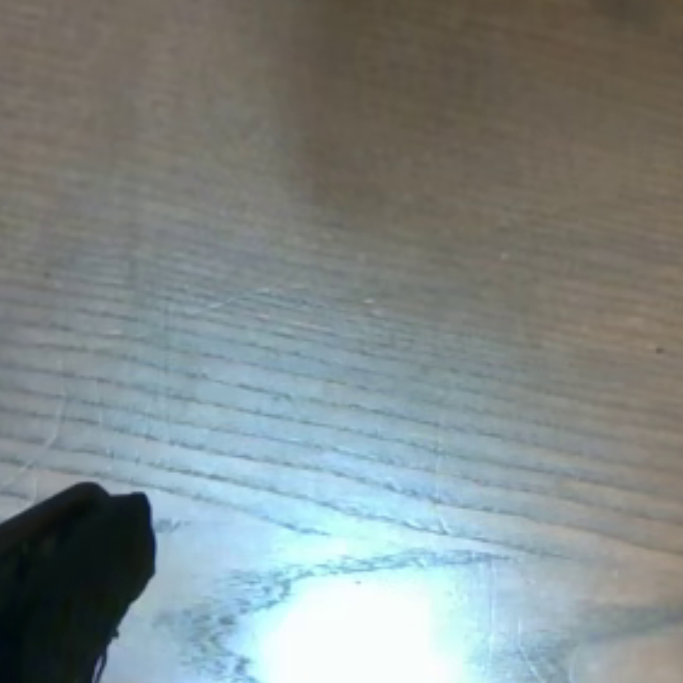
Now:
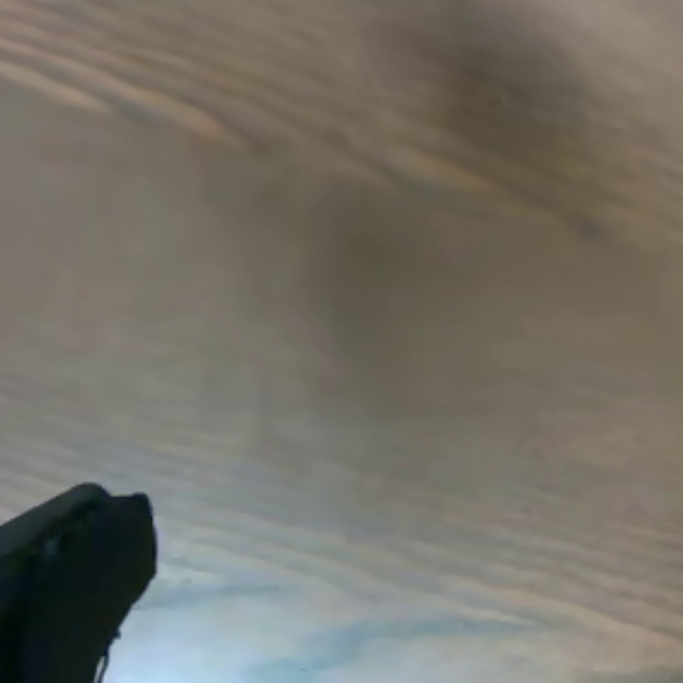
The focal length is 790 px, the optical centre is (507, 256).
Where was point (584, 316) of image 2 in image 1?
[606, 145]
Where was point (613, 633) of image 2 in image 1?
[628, 558]
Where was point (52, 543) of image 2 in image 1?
on the gripper
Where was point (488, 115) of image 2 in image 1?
out of view
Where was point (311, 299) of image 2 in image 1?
[195, 132]
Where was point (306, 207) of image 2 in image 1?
out of view
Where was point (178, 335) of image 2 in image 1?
[1, 195]
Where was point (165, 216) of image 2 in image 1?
out of view
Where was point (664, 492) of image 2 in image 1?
out of view
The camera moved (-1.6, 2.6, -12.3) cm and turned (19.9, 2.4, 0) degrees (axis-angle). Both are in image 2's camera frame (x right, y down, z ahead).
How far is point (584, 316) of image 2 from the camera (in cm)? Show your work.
Same point in image 1: (606, 145)
Lens distortion: small
Corrected for the turn = (606, 145) rotated by (-19.9, -2.4, 0) degrees = (573, 422)
Shift in y = 422 - 316 = 106 px
Pixels from centre = 422 - 256 = 166 px
Depth = (focal length * move down - pixels from centre * move ahead) / shift = (790 * 2.6 - 166 * (-12.3)) / 106 = (2054 - (-2041.8)) / 106 = 4095.8 / 106 = 38.6 cm
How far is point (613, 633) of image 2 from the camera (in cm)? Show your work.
Same point in image 1: (628, 558)
Lens distortion: small
Corrected for the turn = (628, 558) rotated by (-19.9, -2.4, 0) degrees = (618, 935)
Shift in y = 935 - 633 = 302 px
Pixels from centre = 935 - 256 = 679 px
Depth = (focal length * move down - pixels from centre * move ahead) / shift = (790 * 2.6 - 679 * (-12.3)) / 302 = (2054 - (-8351.7)) / 302 = 10405.7 / 302 = 34.5 cm
